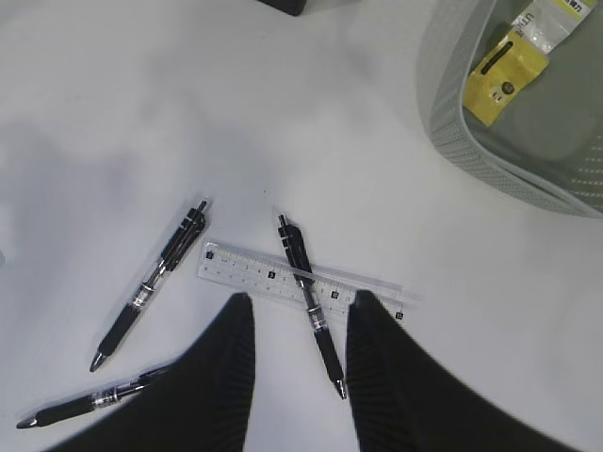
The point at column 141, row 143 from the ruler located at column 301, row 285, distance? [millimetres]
Around 163 millimeters

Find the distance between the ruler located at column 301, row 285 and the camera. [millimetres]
Around 350 millimeters

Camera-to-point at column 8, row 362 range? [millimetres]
Around 341 millimeters

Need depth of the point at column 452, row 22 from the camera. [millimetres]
Around 372 millimeters

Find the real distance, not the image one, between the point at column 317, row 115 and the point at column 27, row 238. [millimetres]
Around 236 millimeters

